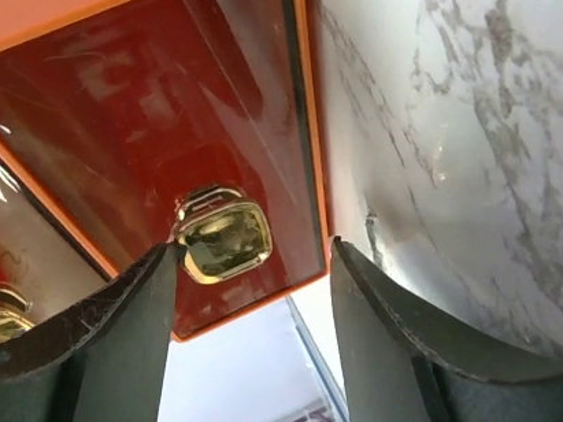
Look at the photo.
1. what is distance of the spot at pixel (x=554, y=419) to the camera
0.045 m
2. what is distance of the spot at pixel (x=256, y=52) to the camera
0.116 m
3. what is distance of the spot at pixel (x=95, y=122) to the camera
0.112 m
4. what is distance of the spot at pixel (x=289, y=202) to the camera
0.163 m
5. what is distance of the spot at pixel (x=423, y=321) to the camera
0.091 m
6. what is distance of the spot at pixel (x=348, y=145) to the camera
0.142 m
